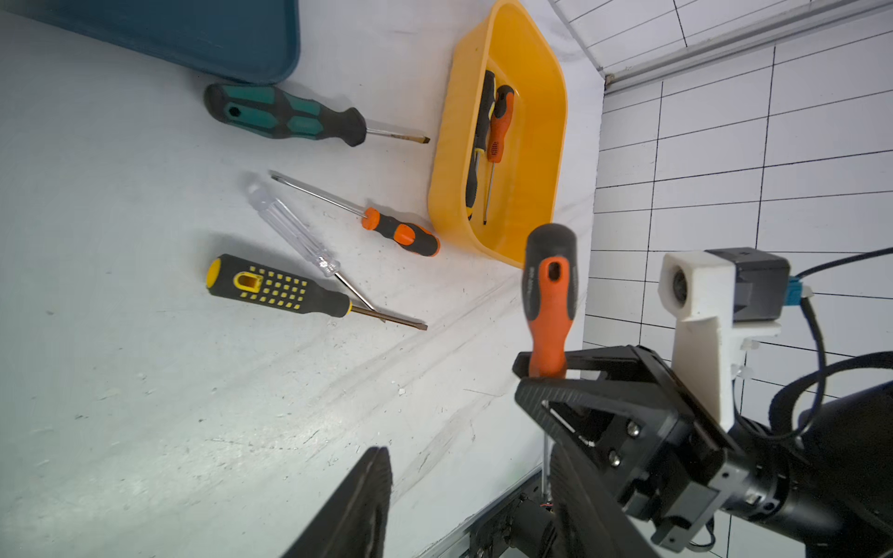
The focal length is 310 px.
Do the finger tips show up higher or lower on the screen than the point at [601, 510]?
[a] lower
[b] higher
b
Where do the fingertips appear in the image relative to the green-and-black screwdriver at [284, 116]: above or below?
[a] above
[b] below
b
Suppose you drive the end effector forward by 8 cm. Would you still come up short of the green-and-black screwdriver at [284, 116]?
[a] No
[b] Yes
b
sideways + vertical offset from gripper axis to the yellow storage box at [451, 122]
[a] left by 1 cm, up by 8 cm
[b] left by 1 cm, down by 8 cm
a
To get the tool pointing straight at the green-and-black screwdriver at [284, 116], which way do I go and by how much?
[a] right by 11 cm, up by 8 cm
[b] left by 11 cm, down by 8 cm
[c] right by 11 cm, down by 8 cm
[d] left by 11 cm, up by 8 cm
d
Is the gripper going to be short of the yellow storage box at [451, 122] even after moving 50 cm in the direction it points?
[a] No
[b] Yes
a
